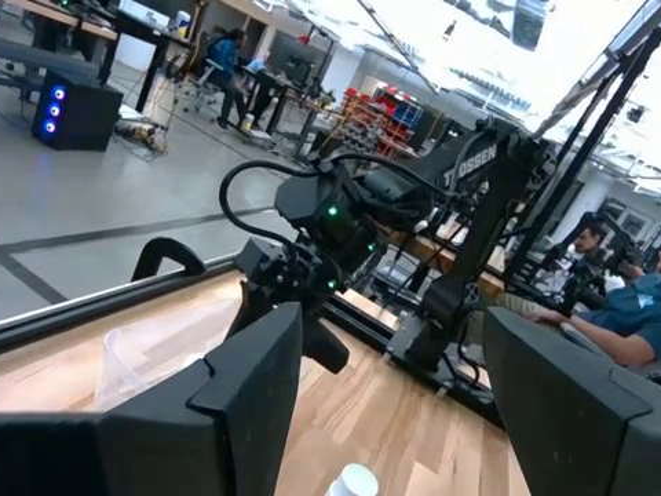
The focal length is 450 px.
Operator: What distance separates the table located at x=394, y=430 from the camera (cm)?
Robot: 60.5 cm.
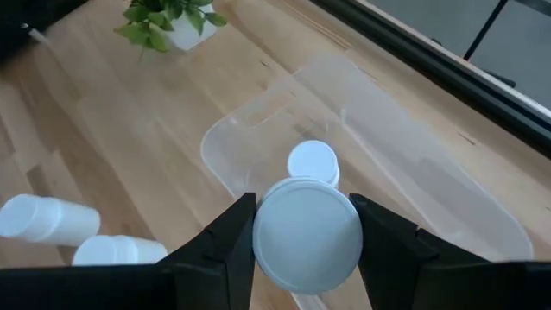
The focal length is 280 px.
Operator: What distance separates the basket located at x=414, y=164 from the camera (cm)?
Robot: 25.9 cm.
